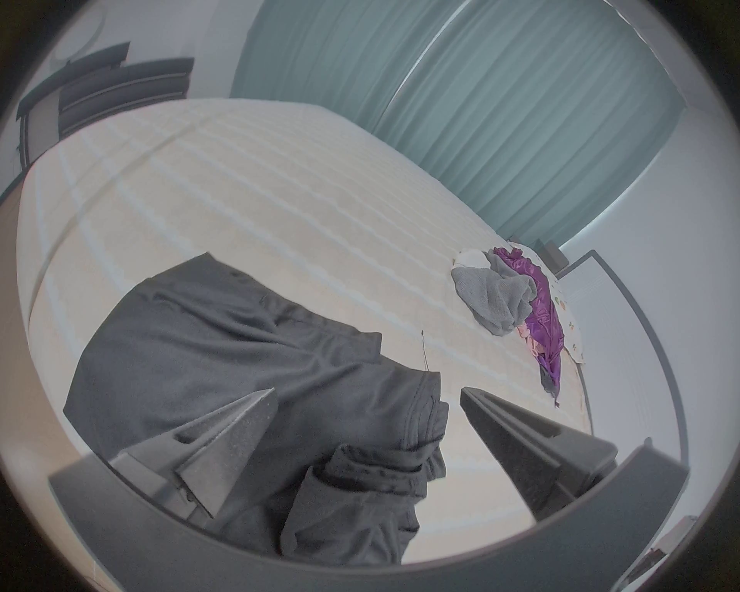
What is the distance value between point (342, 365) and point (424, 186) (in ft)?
2.710

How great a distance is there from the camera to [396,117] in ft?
3.575

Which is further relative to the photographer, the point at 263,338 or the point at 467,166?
the point at 467,166

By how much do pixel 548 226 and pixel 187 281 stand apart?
6.456 feet

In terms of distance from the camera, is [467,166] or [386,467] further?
[467,166]

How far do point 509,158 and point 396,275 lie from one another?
4.754 ft

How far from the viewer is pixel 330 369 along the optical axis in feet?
0.550

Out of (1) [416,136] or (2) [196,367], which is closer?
(2) [196,367]

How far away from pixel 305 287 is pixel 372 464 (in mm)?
188

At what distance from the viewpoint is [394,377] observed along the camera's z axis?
19.8 centimetres

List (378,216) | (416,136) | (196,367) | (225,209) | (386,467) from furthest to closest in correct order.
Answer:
(416,136) > (378,216) > (225,209) > (386,467) > (196,367)

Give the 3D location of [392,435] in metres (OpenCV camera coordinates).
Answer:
(0.021, 0.128, 0.160)

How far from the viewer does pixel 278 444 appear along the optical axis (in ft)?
0.379

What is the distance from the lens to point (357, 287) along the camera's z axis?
26.0cm

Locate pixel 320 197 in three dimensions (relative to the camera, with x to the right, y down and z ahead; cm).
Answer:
(-8.8, -17.8, 33.2)

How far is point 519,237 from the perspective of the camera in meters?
1.365

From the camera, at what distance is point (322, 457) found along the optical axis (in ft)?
0.406

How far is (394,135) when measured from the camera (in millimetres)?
1180

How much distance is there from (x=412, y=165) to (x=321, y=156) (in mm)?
715

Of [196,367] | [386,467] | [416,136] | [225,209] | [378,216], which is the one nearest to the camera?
[196,367]

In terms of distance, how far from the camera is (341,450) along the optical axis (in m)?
0.132

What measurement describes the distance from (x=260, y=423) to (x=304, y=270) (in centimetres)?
18.2

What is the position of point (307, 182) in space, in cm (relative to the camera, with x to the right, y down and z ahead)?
(-11.8, -21.8, 34.1)
